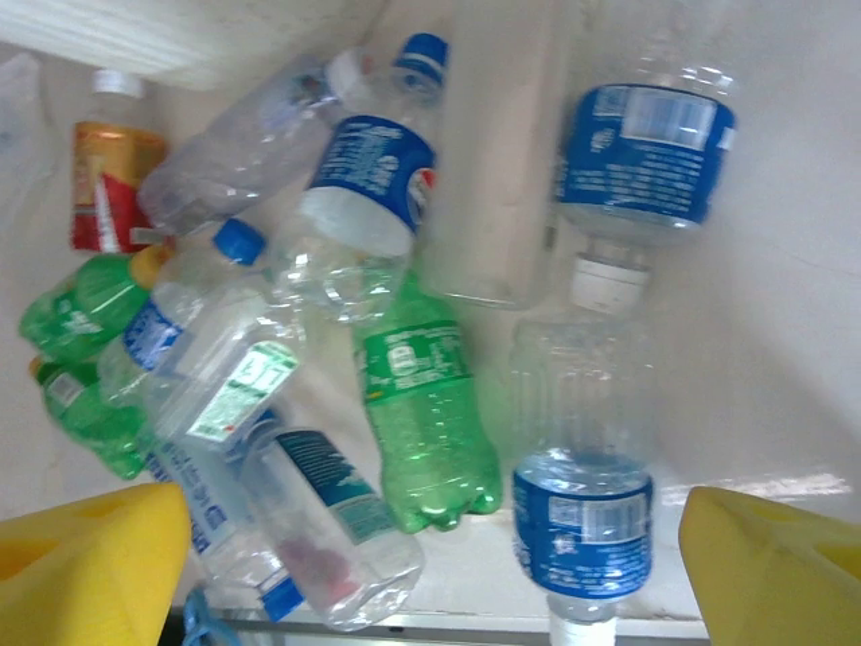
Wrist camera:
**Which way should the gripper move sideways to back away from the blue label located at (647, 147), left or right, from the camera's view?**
left

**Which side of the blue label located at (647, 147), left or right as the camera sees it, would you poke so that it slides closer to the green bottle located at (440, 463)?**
right

